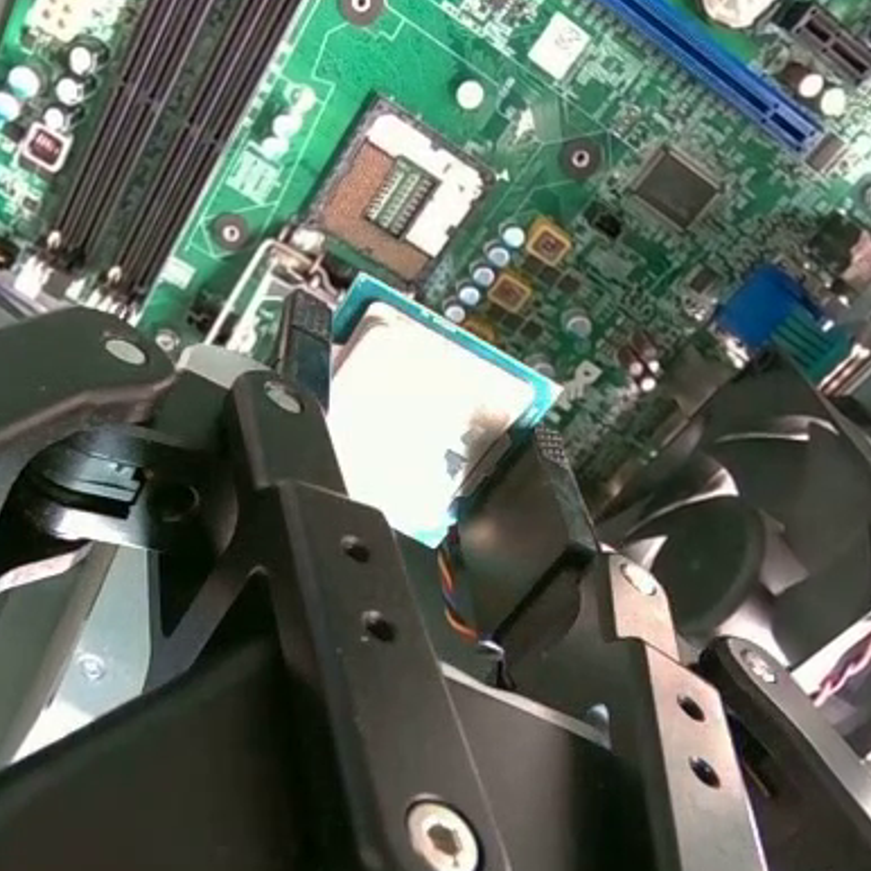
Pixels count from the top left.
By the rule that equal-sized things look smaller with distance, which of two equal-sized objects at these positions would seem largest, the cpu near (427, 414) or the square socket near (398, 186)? The cpu.
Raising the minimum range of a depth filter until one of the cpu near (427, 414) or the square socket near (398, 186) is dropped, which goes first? The cpu.
